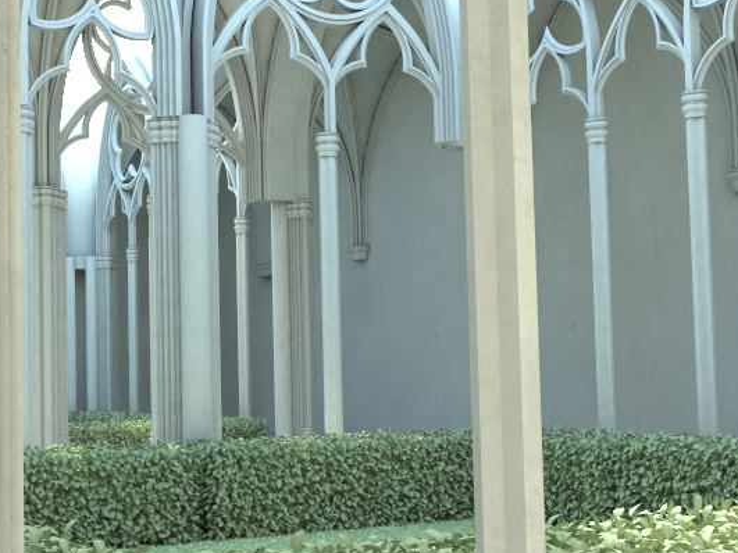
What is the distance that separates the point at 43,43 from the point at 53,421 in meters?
4.92

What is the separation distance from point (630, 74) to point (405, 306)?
6536 millimetres

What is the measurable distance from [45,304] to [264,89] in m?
4.56

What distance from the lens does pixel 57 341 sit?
623 inches

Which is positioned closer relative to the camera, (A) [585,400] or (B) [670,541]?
(B) [670,541]

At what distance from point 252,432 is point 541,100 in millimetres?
6998

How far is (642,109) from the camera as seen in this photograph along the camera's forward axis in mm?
18094

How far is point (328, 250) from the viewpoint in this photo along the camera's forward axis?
12904mm

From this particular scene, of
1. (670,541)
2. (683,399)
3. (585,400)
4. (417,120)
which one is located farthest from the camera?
(417,120)

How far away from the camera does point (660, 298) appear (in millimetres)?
17697

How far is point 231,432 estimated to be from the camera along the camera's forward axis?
57.8 ft

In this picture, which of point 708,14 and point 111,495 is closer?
point 111,495

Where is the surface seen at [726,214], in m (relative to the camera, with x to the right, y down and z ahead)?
(4.67, -0.81, 16.80)

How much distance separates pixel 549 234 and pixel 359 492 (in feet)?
29.5

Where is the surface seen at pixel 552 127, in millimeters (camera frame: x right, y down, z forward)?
(2837, -2326, 19677)

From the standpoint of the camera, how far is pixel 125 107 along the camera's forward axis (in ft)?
55.0

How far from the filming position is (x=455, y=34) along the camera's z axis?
14197 millimetres

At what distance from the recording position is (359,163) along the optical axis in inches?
945

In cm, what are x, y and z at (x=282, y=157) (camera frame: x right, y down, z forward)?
(-125, -171, 1777)

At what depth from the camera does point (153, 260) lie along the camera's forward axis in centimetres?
1185

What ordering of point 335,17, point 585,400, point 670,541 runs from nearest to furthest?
point 670,541
point 335,17
point 585,400

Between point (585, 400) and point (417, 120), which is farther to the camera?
point (417, 120)

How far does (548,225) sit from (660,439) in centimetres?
854
